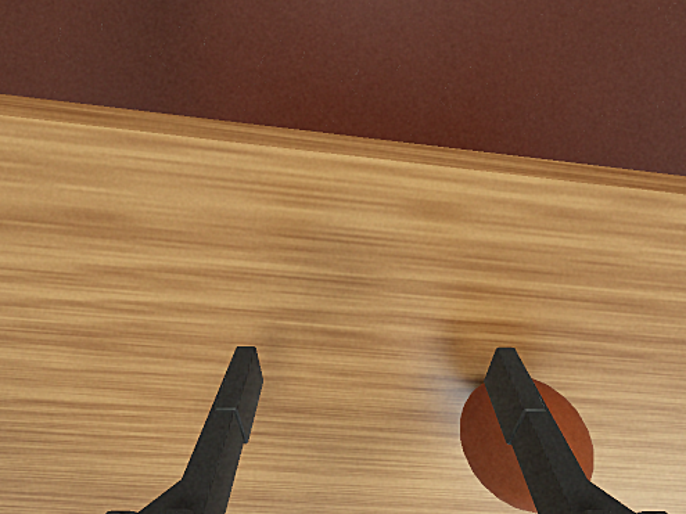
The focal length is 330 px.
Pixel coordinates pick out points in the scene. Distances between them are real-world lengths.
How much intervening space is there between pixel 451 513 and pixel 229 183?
0.43 meters

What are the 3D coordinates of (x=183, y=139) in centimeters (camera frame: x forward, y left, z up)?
(13.1, 6.2, 4.6)

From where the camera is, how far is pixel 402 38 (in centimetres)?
74.1

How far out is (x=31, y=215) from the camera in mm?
152

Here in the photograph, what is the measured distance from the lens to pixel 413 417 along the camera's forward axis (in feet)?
0.82

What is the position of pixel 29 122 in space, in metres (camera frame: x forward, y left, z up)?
(0.129, 0.117, 0.051)

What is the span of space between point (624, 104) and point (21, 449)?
1235 millimetres

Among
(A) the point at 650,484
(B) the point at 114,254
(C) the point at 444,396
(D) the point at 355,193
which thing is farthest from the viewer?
(A) the point at 650,484

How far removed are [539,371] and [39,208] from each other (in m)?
0.29

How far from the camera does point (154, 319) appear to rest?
192 mm

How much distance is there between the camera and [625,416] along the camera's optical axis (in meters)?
0.24

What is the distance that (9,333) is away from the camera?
0.661 feet

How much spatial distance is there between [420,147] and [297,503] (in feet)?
1.26

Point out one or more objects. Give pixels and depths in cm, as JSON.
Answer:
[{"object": "ball", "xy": [500, 456], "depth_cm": 17.1}]

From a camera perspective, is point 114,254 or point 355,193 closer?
point 355,193

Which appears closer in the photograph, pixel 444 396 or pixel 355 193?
pixel 355 193

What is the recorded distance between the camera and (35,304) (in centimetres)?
18.6

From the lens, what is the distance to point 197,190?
143 millimetres
